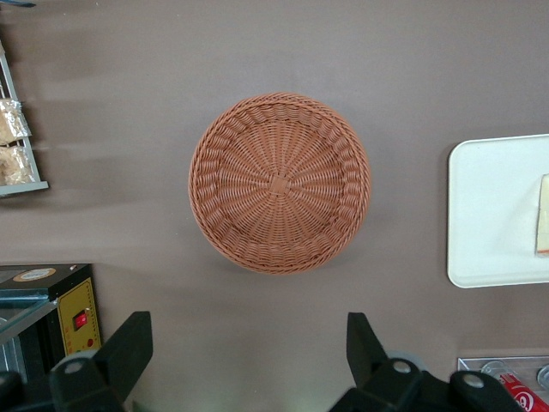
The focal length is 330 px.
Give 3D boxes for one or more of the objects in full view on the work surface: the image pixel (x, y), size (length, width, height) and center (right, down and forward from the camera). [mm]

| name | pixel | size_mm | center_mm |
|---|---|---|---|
| round wicker basket | [280, 183] | [283, 283, 59] | [8, -33, 561] |

